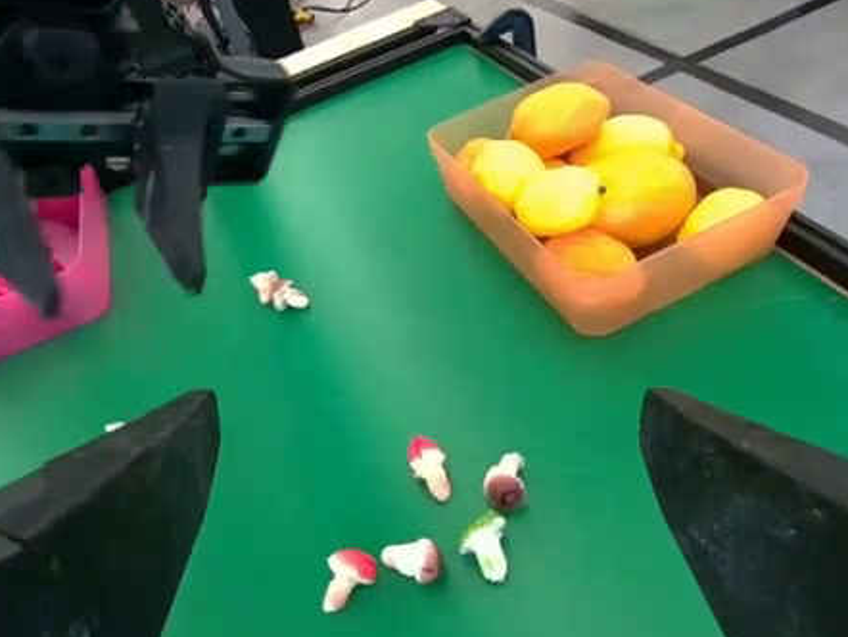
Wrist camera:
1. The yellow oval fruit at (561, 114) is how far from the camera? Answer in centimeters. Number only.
50.5
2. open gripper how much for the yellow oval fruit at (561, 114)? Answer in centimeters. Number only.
7.4
